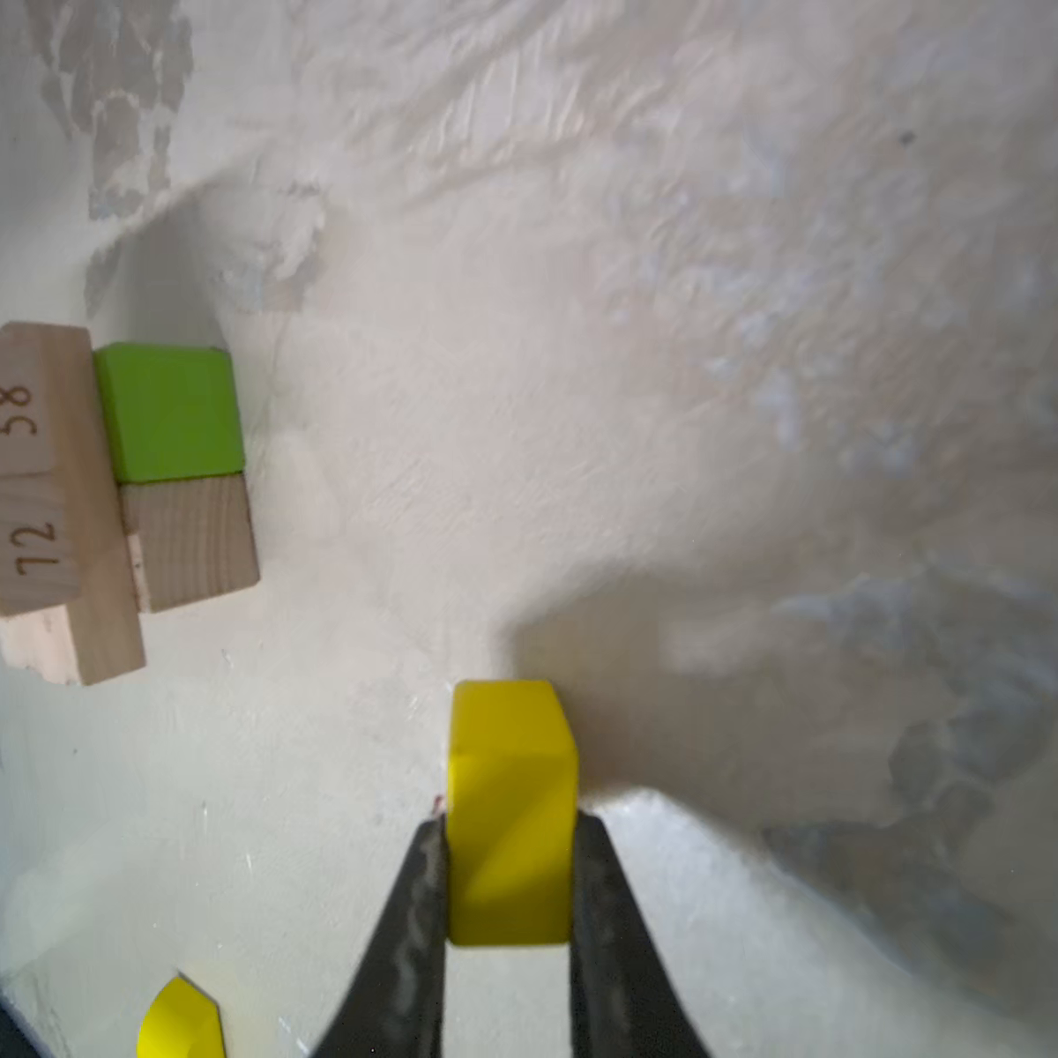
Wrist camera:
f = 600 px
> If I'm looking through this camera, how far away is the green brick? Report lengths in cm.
14.1 cm.
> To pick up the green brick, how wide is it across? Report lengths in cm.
3.0 cm.
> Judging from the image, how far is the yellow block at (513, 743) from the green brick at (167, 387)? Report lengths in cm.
11.4 cm.
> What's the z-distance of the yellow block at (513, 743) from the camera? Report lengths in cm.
9.0 cm.
